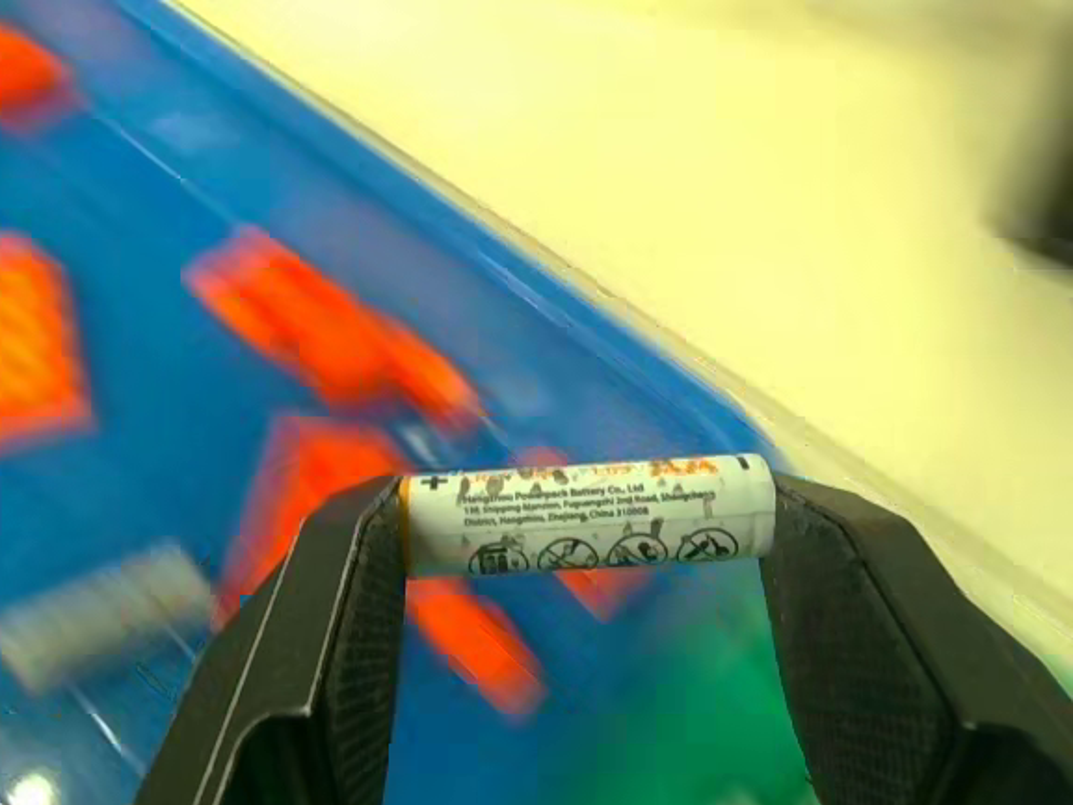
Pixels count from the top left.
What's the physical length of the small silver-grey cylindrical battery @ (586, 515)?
about 1.8 inches
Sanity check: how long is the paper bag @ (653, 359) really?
not in the image
